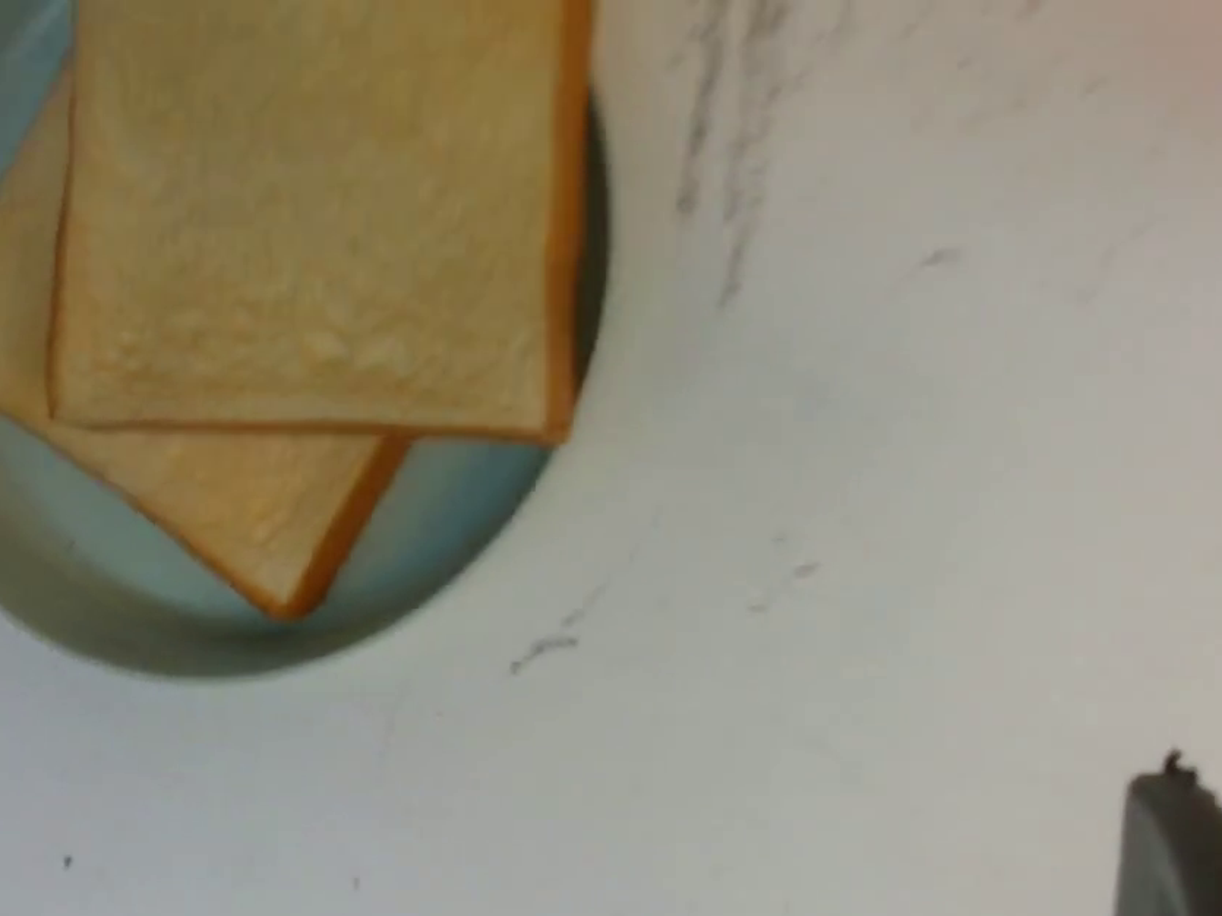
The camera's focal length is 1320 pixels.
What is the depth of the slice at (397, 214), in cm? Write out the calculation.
Physical size: about 11.3 cm
Endpoints: (70, 202), (580, 222)
Size in pixels = sqrt((580 - 70)^2 + (222 - 202)^2) = 510 px
Distance = focal length * physical size / size in pixels = 1320 * 11.3 / 510 = 29.2 cm
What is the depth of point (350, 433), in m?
0.289
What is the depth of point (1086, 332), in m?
0.282
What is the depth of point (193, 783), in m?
0.325
